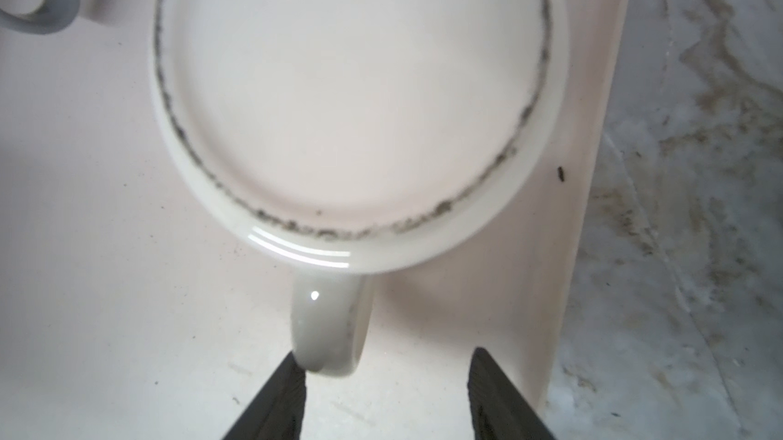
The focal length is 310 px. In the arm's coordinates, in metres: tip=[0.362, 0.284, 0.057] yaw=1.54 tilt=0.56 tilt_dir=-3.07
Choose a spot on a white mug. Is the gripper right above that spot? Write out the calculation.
White mug: at (359, 62)
Spot straight below the gripper: (395, 325)
Gap right in the picture ~ -0.004 m
Gap up in the picture ~ 0.068 m
Picture right, in the arm's axes = (cos(yaw), sin(yaw)) = (cos(1.54), sin(1.54)) = (0.031, 1.000)
Picture up, in the arm's axes = (-sin(yaw), cos(yaw)) = (-1.000, 0.031)
Move = gap right * picture right + gap up * picture up = -0.004 * (0.031, 1.000) + 0.068 * (-1.000, 0.031) = (-0.068, -0.002) m
Goal = tip + move = (0.362, 0.284) + (-0.068, -0.002) = (0.294, 0.282) m
Length of the move = sqrt((-0.068)**2 + (-0.002)**2) = 0.068 m
Lined up (within 0.02 m)? 0.068 >= 0.02, so no
